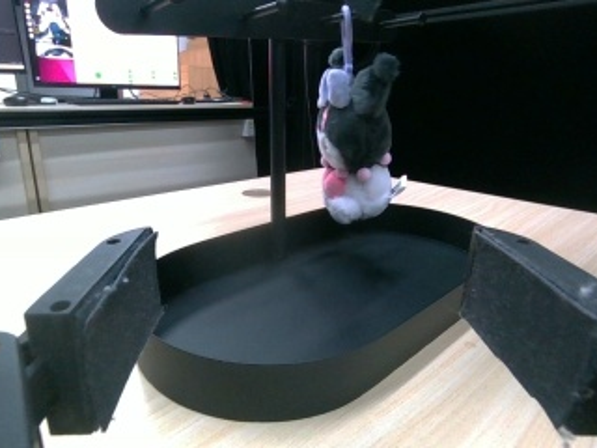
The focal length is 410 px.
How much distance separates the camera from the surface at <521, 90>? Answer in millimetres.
Roughly 825 mm.
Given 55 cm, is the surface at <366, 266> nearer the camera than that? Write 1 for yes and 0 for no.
1
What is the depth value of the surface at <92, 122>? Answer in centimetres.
Roughly 123.9 cm.
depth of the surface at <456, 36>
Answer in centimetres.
It's 92.8 cm away.
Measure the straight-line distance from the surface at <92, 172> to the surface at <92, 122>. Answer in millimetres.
approx 181 mm
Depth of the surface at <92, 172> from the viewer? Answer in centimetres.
Looks like 133.2 cm.
